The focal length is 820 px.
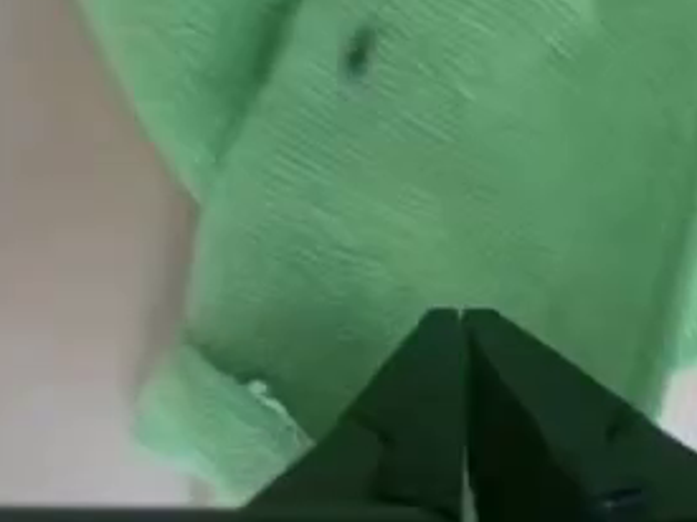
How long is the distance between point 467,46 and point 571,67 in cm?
2.0

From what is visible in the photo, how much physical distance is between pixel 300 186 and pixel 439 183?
2.3 cm

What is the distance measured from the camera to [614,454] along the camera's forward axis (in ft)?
0.218

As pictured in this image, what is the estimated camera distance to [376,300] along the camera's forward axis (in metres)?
0.134

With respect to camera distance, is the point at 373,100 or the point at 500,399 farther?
the point at 373,100

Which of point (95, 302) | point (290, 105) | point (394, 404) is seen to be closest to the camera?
point (394, 404)

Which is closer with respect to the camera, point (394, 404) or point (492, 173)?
point (394, 404)

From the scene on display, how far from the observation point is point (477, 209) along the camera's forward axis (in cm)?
13.5

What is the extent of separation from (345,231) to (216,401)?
0.118 feet

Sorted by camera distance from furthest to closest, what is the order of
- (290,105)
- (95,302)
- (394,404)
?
(95,302)
(290,105)
(394,404)

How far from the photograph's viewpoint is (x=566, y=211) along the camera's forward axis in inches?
5.51

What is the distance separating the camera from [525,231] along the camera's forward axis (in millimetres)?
139

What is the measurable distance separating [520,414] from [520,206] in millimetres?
67

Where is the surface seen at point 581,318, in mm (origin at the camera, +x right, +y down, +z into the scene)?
(41, 10, 145)

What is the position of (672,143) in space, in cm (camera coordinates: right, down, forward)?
(5.7, -2.1, 14.1)

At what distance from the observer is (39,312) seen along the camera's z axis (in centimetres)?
14.4

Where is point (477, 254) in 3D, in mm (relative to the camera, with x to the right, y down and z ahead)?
(22, -1, 137)

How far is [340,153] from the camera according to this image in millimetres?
127

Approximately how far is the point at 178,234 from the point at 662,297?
0.287 feet

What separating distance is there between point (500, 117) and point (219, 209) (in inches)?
1.86

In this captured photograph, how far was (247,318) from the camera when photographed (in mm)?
134

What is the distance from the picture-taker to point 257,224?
129 mm
